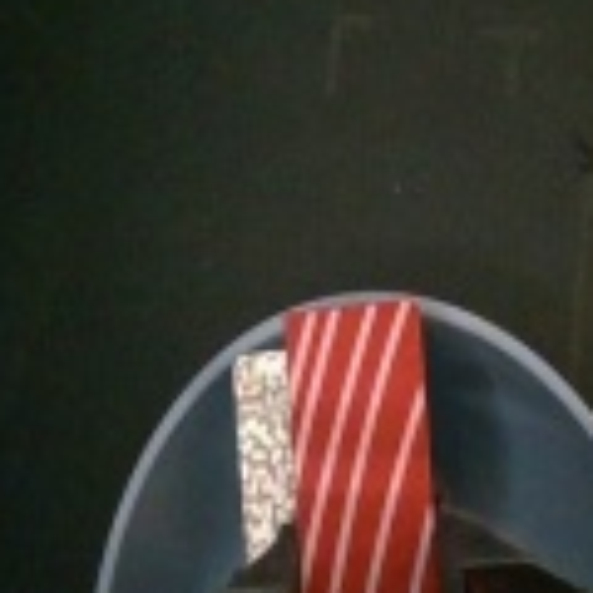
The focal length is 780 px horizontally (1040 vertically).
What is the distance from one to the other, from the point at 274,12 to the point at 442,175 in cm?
5.7

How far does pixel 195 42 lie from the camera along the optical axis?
22.0 centimetres

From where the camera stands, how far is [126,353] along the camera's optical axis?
0.695ft

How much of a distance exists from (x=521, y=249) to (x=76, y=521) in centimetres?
12.8

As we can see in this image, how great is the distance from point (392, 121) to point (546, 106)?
38 millimetres

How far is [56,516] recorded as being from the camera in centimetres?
21.1

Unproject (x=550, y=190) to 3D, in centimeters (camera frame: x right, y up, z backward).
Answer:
(6.2, 1.9, -18.8)

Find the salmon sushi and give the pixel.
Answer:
(353,541)

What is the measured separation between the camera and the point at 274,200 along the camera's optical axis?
0.207 metres

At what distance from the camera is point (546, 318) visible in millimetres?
183

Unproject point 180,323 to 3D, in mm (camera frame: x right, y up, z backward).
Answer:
(-30, -6, -209)

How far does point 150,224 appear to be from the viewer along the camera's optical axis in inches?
8.49

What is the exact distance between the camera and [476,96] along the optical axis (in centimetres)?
19.6

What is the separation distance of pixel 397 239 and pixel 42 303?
0.326ft

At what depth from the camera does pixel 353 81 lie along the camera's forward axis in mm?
206
